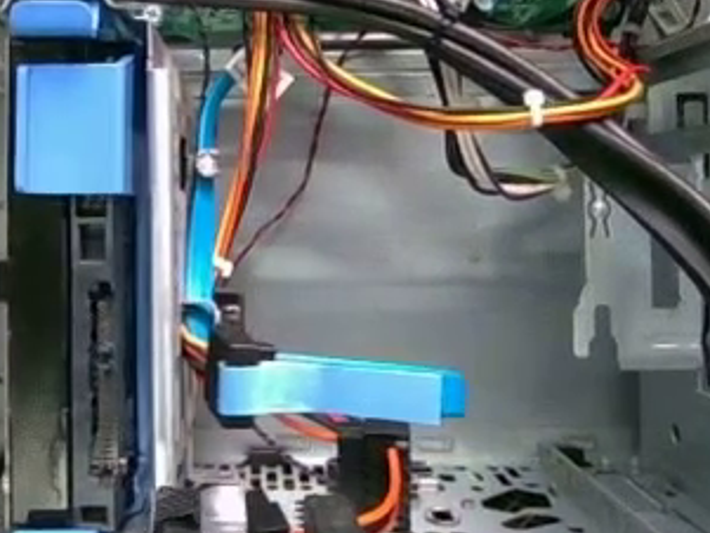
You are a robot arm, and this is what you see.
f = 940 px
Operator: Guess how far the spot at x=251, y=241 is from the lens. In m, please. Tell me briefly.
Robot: Estimated at 0.335 m.
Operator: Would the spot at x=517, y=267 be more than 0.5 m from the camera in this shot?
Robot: nope
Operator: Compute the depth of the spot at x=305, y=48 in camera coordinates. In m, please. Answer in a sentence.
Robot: It's 0.259 m away.
